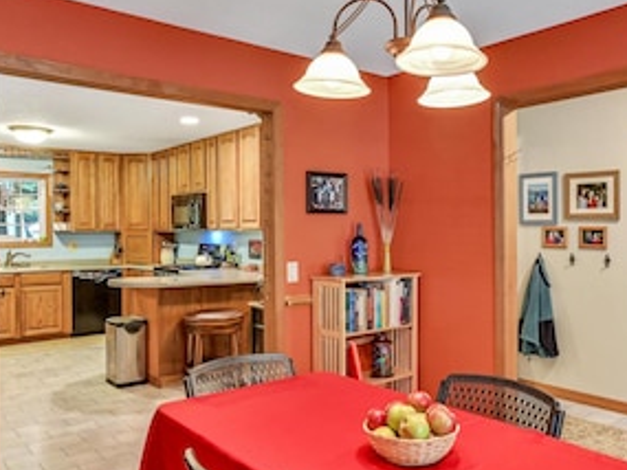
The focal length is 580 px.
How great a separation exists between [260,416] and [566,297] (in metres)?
3.26

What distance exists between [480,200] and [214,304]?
302cm

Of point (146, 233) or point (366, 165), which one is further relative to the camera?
point (146, 233)

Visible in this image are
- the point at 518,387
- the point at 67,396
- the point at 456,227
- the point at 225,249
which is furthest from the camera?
the point at 225,249

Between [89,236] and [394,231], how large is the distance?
18.7 ft

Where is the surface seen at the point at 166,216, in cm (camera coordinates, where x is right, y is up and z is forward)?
(-188, 25, 788)

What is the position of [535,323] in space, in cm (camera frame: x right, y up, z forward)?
(177, -70, 443)

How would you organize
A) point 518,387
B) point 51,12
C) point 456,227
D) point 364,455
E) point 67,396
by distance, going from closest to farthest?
point 364,455 → point 518,387 → point 51,12 → point 456,227 → point 67,396

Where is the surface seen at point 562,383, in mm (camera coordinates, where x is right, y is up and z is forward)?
(1994, -1183, 4453)

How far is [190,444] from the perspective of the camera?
1847 millimetres

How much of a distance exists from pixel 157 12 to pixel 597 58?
2202mm

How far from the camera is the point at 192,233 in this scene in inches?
312

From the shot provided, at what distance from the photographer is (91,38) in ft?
9.55

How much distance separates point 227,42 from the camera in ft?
10.9

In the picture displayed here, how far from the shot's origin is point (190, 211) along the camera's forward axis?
6.95 m

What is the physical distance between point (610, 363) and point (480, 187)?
1880 millimetres

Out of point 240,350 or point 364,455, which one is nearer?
point 364,455

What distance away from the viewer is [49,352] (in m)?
6.73

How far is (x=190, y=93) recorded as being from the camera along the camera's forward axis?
126 inches

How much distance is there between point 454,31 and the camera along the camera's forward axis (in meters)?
1.48

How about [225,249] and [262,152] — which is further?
[225,249]

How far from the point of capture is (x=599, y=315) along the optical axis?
4150 mm

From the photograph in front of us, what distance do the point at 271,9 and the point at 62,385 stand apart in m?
3.98
